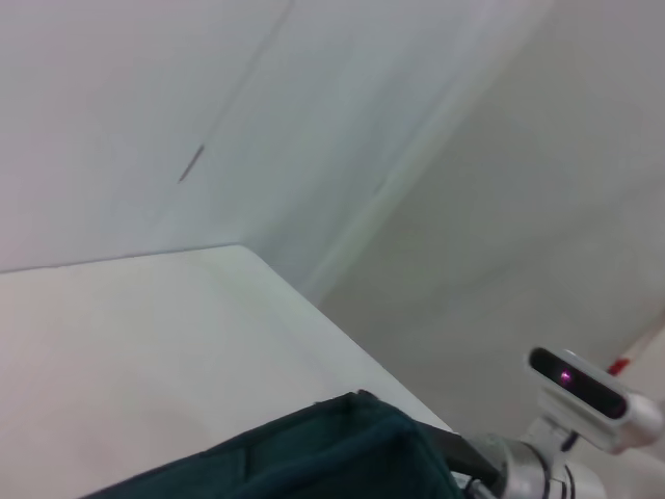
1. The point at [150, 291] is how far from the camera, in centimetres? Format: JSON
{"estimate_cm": 65.3}
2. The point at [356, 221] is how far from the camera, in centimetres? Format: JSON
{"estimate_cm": 143.5}
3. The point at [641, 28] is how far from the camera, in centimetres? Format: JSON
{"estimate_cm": 140.8}
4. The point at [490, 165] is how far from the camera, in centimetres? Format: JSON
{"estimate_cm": 157.3}
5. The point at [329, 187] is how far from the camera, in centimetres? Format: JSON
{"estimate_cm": 106.9}
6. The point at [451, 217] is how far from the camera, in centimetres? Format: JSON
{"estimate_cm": 163.5}
